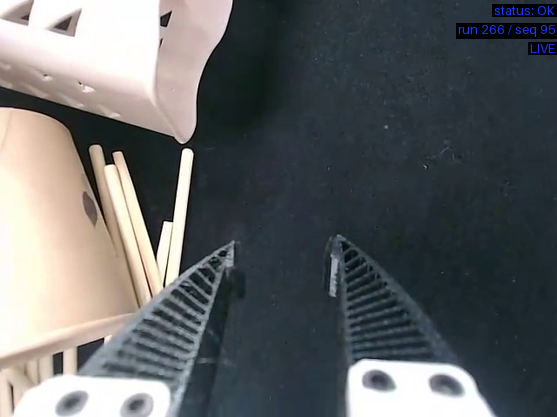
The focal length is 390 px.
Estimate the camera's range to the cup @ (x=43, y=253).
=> 5.4 inches.
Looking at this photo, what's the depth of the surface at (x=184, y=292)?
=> 4.2 inches.
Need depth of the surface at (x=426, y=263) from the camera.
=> 7.6 inches.
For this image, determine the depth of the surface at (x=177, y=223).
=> 7.5 inches.
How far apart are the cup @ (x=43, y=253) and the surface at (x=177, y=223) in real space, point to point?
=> 2.5 inches.
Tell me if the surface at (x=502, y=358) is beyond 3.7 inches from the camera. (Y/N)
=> Y.
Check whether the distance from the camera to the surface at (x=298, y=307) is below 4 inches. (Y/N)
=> N.
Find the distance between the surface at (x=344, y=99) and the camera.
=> 7.9 inches.
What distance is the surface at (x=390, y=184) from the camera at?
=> 7.7 inches.
